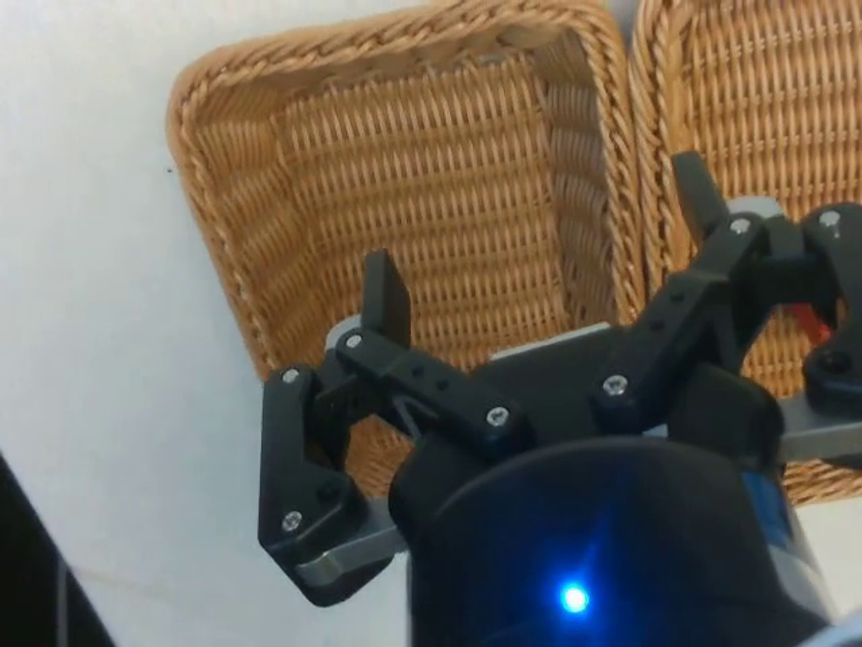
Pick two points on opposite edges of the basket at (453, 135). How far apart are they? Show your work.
Real span ~ 19.4 cm
Opposite edges: (203, 234), (632, 151)
Span in the image = sqrt((632 - 203)**2 + (234 - 151)**2) = 437 px
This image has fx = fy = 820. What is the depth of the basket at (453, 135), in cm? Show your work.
Depth = focal length * real span / span in the image = 820 * 19.4 / 437 = 36.4 cm
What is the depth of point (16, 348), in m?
0.493
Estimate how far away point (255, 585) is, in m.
0.599
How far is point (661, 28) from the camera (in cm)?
31.9
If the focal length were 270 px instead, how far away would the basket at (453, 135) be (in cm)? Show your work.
Depth = focal length * real span / span in the image = 270 * 19.4 / 437 = 12.0 cm
